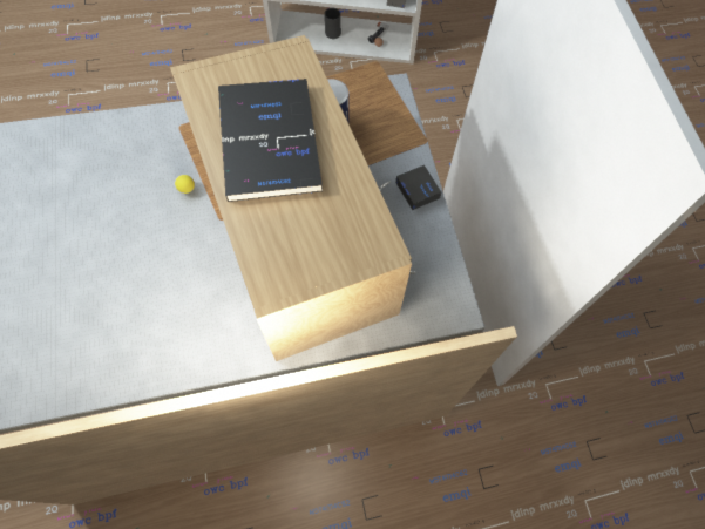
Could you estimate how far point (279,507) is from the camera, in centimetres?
Approx. 169.2 cm
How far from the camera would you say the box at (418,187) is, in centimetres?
Approx. 127.5 cm
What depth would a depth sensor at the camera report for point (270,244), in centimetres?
Approx. 96.1 cm
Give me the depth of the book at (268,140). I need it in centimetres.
Approx. 102.1 cm
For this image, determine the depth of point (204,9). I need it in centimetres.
Approx. 247.6 cm
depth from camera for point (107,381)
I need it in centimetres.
Approx. 112.9 cm
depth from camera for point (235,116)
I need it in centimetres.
Approx. 104.1 cm
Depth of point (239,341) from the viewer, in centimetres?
Approx. 116.0 cm
